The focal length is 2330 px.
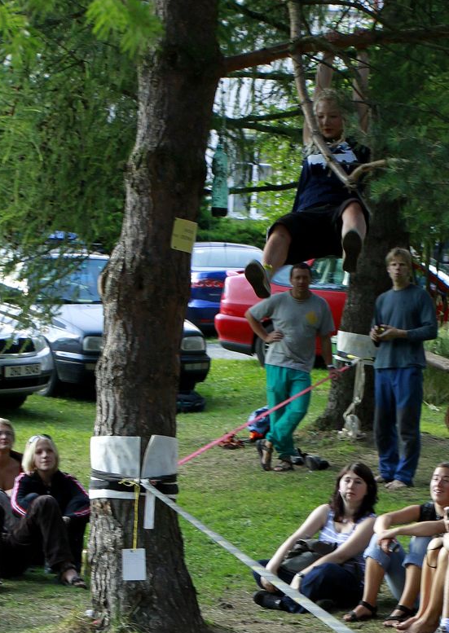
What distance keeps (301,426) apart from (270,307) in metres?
4.12

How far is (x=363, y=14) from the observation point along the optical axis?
17389 mm

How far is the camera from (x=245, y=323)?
34282mm

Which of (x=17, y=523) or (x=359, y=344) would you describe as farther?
(x=359, y=344)

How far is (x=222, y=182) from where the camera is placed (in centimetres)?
1508

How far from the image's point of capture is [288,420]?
69.3 feet

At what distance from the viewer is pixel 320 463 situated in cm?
2148

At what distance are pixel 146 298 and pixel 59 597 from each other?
3.41 meters

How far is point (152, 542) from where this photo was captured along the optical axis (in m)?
11.7

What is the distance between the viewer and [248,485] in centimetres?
2067

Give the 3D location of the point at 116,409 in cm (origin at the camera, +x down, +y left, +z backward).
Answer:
(47, 54, -1168)

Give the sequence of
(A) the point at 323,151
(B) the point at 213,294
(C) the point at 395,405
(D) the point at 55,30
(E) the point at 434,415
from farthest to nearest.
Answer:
(B) the point at 213,294
(E) the point at 434,415
(C) the point at 395,405
(D) the point at 55,30
(A) the point at 323,151

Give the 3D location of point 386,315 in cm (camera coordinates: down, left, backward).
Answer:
(-1, -138, -1987)

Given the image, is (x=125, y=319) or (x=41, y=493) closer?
(x=125, y=319)

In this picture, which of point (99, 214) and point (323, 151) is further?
point (99, 214)

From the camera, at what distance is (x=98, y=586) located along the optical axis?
38.6ft

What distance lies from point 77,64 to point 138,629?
4.04 m

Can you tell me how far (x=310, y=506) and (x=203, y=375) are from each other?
11.0m

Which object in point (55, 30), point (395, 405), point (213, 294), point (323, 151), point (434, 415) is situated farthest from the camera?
point (213, 294)

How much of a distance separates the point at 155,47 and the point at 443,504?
141 inches

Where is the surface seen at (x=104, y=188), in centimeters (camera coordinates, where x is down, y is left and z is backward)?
(-82, 76, -1488)

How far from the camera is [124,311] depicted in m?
11.6

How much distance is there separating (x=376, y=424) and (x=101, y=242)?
517cm
